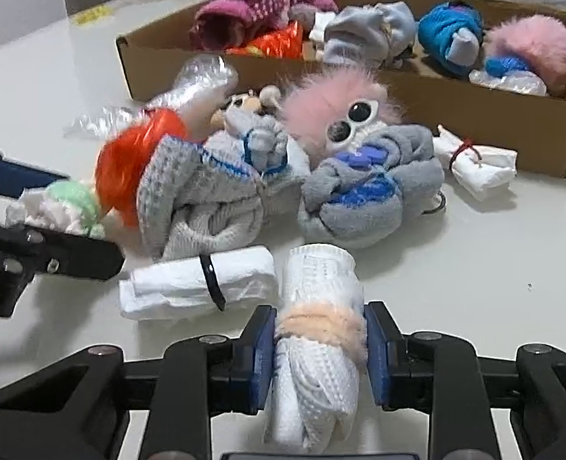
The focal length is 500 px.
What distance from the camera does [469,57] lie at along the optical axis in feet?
1.069

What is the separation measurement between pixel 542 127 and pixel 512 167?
31 mm

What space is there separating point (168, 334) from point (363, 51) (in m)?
0.232

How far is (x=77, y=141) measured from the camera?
0.337m

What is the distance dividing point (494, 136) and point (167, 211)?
169 mm

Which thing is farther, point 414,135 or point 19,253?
point 414,135

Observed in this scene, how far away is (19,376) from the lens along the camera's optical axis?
0.579 ft

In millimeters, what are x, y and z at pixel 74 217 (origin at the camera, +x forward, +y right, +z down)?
(203, -89, -5)

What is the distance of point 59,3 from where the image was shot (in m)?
1.556

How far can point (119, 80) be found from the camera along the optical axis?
0.422 meters

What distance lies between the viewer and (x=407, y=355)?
10.1 centimetres

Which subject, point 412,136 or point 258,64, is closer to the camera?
point 412,136

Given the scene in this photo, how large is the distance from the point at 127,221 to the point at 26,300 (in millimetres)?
62

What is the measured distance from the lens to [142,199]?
7.41 inches

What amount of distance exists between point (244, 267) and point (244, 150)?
5.4 cm

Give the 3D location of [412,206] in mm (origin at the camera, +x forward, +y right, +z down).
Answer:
(208, 54, -10)

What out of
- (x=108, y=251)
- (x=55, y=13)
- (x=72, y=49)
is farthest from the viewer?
(x=55, y=13)

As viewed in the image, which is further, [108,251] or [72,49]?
[72,49]

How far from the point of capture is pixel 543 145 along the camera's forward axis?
234 mm

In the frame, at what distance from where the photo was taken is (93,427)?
0.071m

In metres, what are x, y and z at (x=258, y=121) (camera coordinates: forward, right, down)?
(0.228, -0.012, -0.049)

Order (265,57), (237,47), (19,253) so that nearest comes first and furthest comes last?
(19,253) < (265,57) < (237,47)

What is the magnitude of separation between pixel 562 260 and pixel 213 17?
12.33 inches
